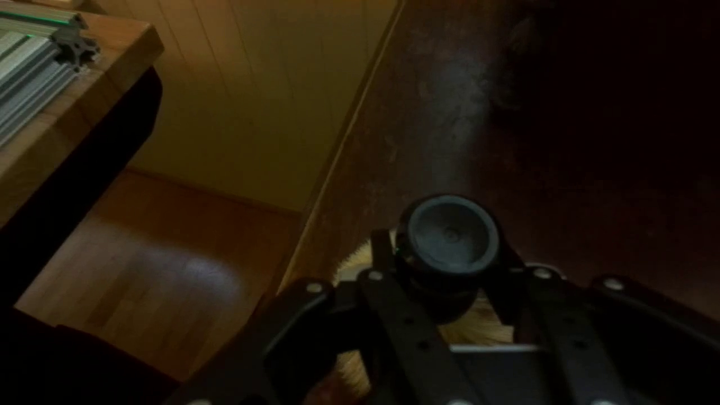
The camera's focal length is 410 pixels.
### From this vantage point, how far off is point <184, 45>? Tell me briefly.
Along the camera's viewing axis, point <184, 45> is 838 mm out.

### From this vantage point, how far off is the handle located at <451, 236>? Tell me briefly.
Along the camera's viewing axis, the handle located at <451, 236> is 146 mm out.

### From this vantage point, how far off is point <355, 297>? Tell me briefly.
Along the camera's viewing axis, point <355, 297> is 123 mm out.

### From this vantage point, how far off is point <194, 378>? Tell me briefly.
Along the camera's viewing axis, point <194, 378> is 86 mm out.

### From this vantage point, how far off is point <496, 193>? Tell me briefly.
Along the camera's viewing axis, point <496, 193> is 237 mm out.

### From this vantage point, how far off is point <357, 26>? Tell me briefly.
Along the camera's viewing axis, point <357, 26> is 671 mm out.

